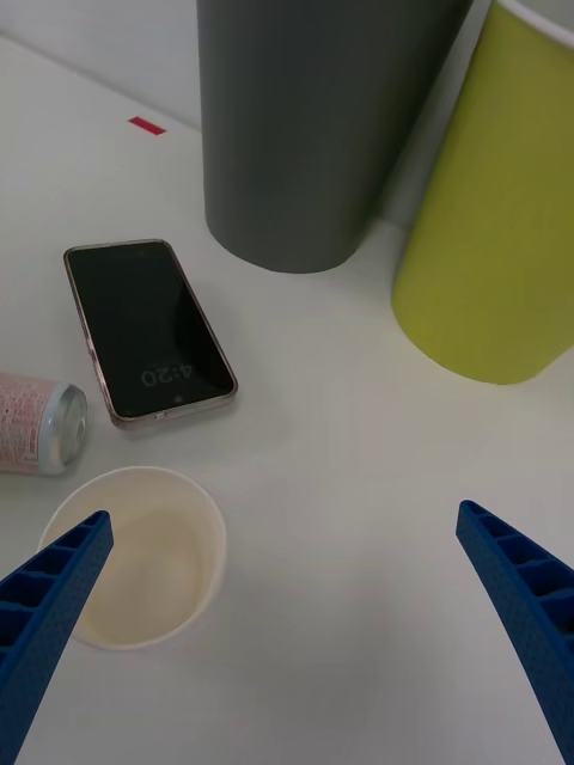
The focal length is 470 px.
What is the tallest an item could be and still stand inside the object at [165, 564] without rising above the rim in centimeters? ~8.1 cm
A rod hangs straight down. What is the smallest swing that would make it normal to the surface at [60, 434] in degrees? ~85 deg
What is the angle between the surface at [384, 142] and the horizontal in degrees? ~83 deg
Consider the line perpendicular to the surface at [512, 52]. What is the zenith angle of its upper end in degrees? ~80 deg
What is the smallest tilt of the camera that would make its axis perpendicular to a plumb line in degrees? ~51 deg
